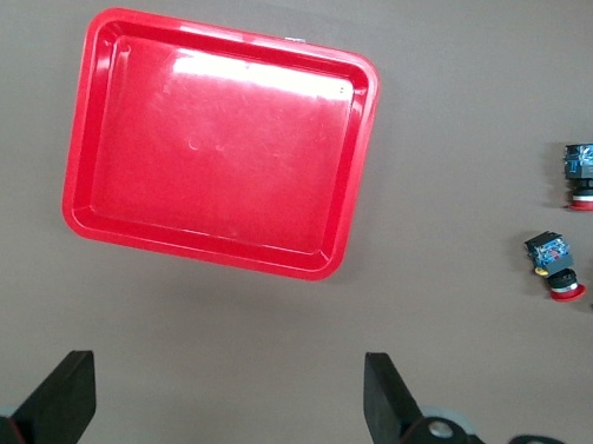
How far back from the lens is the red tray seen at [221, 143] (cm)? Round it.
about 54 cm

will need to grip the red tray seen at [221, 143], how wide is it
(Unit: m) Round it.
about 0.32 m

